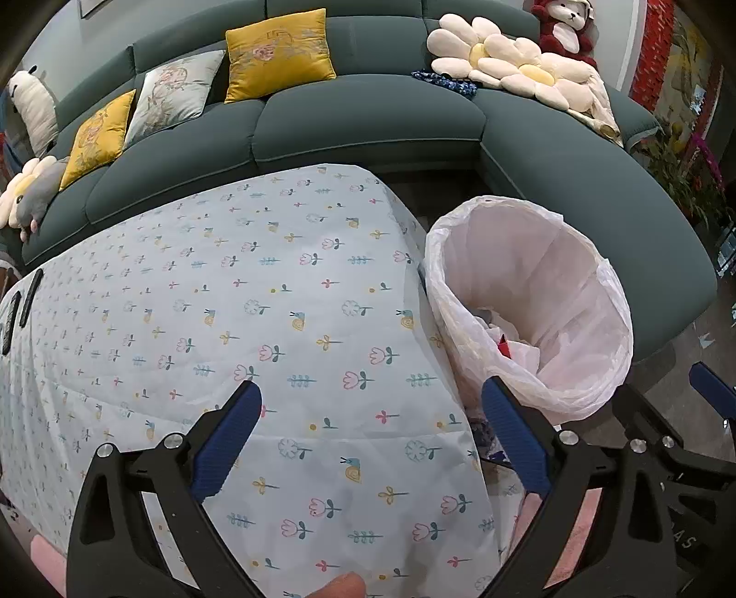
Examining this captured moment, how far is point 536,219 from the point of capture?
1.012ft

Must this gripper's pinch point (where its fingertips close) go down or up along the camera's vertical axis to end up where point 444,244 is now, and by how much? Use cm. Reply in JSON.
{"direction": "up", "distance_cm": 8.5}

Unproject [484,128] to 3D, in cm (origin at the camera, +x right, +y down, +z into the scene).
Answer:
(35.2, -51.7, 69.9)

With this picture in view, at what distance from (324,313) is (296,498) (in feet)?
0.534

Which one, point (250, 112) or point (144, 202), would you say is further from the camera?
point (250, 112)

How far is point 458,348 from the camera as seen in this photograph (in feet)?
0.679

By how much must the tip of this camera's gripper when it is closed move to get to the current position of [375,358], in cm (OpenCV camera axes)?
(0.5, 1.5, 10.1)

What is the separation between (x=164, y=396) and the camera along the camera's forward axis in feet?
0.680

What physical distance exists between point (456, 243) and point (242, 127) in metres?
0.739

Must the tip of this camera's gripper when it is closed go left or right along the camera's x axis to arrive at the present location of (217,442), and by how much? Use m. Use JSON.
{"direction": "left", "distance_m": 0.047}

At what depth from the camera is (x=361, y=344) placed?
0.239 meters

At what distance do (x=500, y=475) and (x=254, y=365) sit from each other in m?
0.276

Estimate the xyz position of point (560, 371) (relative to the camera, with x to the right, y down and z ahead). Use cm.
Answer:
(24.7, 9.5, 29.4)

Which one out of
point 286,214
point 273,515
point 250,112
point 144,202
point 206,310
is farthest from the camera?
point 250,112

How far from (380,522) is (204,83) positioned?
1.293m

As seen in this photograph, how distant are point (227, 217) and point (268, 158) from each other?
44.4 centimetres

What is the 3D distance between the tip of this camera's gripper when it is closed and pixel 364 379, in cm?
9.6

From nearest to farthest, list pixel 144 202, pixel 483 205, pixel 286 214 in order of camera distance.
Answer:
pixel 483 205
pixel 286 214
pixel 144 202

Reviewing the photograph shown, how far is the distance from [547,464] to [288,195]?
0.390m

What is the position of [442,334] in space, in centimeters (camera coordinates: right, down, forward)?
(6.4, 3.2, 23.8)

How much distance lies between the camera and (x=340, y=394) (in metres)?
0.215

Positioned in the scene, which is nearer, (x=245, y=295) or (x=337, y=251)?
(x=245, y=295)

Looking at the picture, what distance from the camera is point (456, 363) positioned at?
0.734 ft

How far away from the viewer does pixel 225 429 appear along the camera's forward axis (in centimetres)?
7.7

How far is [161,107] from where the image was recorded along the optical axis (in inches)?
25.79

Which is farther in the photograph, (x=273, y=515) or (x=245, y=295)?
(x=245, y=295)

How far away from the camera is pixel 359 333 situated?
24.4cm
